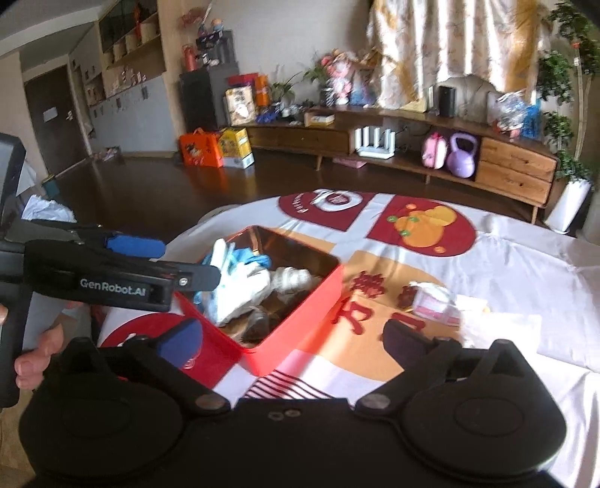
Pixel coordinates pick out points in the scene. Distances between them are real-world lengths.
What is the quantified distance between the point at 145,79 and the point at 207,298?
11.381 ft

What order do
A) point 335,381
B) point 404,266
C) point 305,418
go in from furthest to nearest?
point 404,266 → point 335,381 → point 305,418

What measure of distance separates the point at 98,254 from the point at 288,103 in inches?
91.67

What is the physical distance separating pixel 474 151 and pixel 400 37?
2.796 ft

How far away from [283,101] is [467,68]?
147.9 centimetres

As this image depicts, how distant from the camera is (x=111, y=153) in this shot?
355.7 centimetres

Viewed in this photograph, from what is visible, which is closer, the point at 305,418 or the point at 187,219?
the point at 305,418

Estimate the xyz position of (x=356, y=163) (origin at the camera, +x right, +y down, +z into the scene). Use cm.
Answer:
(46.3, -68.1, 195.4)

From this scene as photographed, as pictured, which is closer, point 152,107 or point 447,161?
point 447,161

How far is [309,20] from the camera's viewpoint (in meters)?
1.539

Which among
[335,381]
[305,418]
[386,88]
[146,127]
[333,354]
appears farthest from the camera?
[146,127]

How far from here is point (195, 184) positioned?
82.44 inches

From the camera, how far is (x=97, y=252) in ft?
0.416

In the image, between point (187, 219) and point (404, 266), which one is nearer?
point (404, 266)

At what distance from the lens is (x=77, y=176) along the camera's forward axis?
327.1 cm

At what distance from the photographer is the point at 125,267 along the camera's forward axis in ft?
0.409

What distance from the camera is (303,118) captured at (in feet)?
5.909

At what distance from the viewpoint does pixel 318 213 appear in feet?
1.957

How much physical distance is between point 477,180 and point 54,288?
180.8 cm

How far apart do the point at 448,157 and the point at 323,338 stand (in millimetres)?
1589

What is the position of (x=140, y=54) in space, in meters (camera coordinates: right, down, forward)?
(-1.862, -2.441, 2.354)

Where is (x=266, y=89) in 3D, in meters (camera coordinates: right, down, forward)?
(-0.229, -1.402, 2.058)

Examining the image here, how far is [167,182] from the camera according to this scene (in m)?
2.219
